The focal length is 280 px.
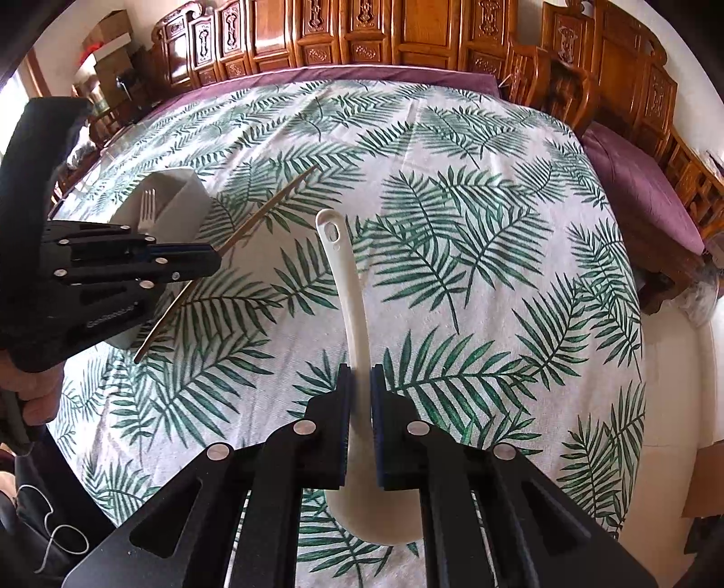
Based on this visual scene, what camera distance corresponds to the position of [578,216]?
9.45 inches

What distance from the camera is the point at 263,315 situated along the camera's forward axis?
0.696 ft

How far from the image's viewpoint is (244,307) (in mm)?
217

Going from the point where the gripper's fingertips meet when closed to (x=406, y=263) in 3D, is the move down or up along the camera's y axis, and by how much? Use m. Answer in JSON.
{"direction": "up", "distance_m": 0.071}

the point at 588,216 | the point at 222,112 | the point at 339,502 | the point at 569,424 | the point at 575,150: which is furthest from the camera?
the point at 222,112

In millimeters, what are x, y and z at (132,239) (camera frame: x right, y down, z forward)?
(-147, -43, 131)

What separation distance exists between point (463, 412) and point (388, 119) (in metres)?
0.386

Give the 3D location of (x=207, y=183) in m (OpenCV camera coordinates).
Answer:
(-0.204, -0.164, 0.308)

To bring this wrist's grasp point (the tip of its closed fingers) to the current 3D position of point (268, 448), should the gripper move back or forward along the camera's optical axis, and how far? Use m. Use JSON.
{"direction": "back", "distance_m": 0.061}

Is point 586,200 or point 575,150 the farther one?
point 575,150

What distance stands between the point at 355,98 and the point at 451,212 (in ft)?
1.051

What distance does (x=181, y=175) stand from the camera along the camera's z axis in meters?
0.259

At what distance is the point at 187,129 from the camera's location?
0.433 meters

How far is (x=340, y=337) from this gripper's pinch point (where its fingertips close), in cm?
7.4

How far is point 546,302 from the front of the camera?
19.8cm

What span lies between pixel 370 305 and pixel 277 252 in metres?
0.099

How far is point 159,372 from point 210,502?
0.206m

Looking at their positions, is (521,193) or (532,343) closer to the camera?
(532,343)

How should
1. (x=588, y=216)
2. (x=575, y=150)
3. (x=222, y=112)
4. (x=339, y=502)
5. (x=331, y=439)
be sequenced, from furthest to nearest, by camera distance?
(x=222, y=112), (x=575, y=150), (x=588, y=216), (x=339, y=502), (x=331, y=439)

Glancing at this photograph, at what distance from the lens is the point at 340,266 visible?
0.136 m

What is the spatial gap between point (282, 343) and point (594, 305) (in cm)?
27.8

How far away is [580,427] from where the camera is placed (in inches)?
5.88

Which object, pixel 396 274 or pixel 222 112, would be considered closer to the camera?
pixel 396 274

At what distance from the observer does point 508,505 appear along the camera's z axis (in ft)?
0.154

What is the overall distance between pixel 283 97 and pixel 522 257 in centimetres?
52.6

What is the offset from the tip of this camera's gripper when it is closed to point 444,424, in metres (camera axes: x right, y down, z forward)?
(0.054, 0.042, 0.037)

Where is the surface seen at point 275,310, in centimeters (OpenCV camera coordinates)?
(-6.7, 0.4, 21.4)
